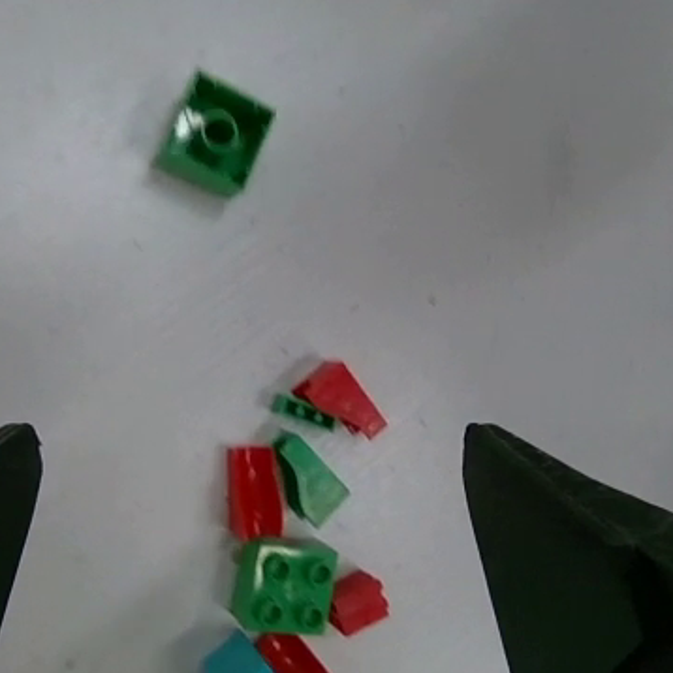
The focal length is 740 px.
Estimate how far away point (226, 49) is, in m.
0.274
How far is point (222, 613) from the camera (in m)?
0.278
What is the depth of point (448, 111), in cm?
30.5
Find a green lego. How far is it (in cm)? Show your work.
Location: (220, 125)
Edges: (195, 182), (237, 90)
Size in the image = √((237 − 195)² + (182 − 90)²) = 101 px
Real size ≈ 3.5 cm
Depth = focal length × real size ÷ size in the image = 740 × 3.5 ÷ 101 = 25.6 cm
